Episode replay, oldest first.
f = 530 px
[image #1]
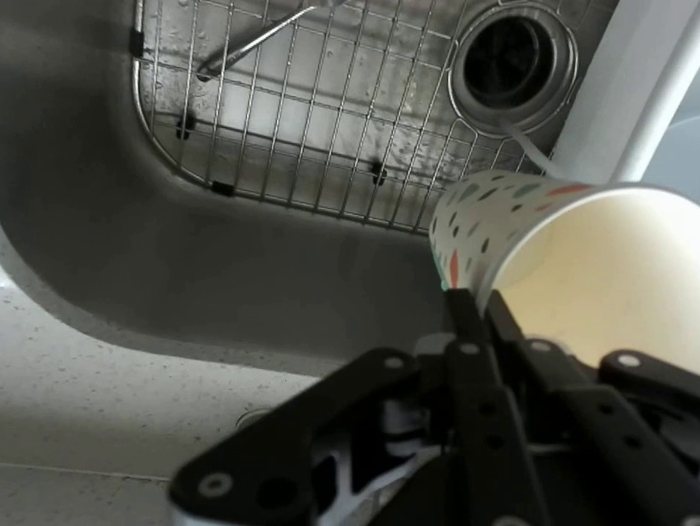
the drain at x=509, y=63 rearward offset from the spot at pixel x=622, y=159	16.2 cm
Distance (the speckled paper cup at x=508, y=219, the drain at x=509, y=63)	41.2 cm
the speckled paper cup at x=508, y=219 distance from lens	16.3 cm
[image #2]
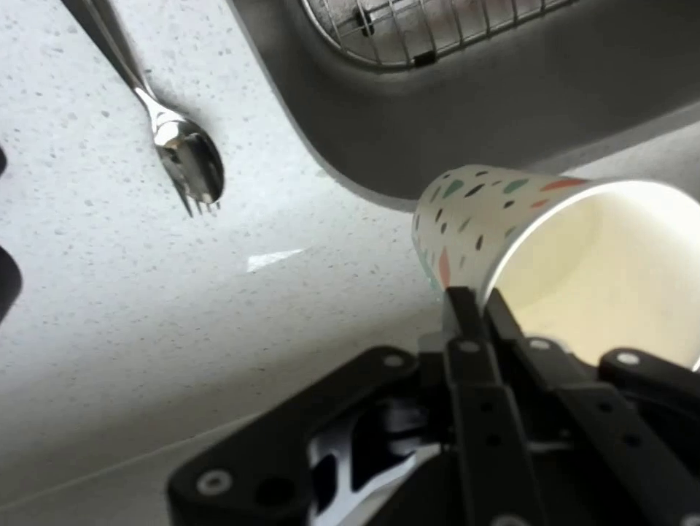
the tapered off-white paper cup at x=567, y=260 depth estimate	22.4 cm
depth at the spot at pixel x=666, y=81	39.1 cm
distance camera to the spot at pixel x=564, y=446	9.5 cm
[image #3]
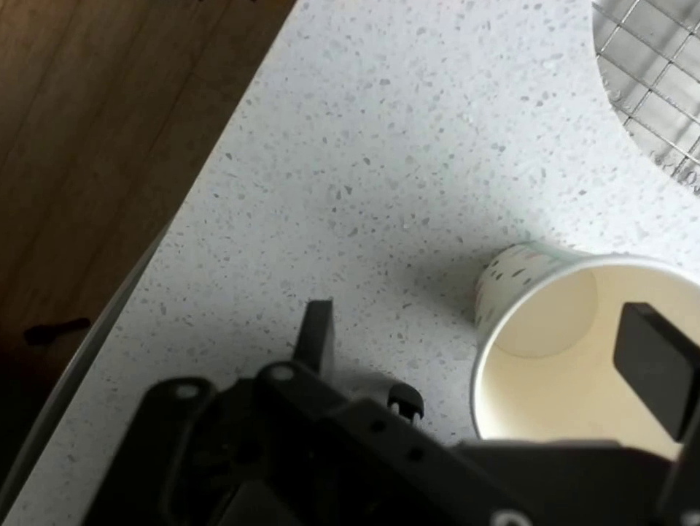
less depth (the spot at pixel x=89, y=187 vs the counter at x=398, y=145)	the counter at x=398, y=145
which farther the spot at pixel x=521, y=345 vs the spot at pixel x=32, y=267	the spot at pixel x=32, y=267
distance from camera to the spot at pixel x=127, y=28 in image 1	44.9 cm
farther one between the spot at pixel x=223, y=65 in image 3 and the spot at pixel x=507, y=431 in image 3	the spot at pixel x=223, y=65 in image 3
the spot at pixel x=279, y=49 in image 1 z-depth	47.7 cm
